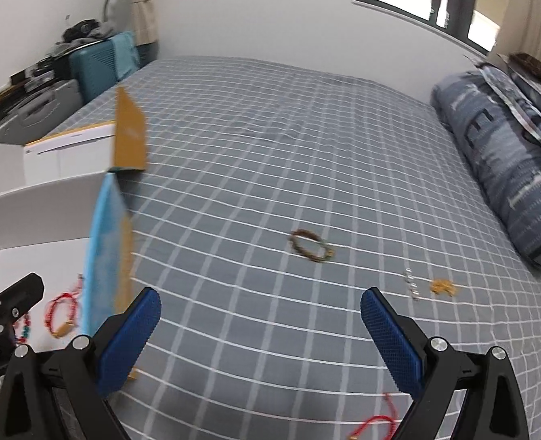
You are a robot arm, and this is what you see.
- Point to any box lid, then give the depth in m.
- (129, 136), 0.332 m
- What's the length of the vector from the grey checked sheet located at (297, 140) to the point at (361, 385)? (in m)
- 0.550 m
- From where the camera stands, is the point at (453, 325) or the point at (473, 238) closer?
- the point at (453, 325)
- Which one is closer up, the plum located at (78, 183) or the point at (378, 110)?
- not in the image
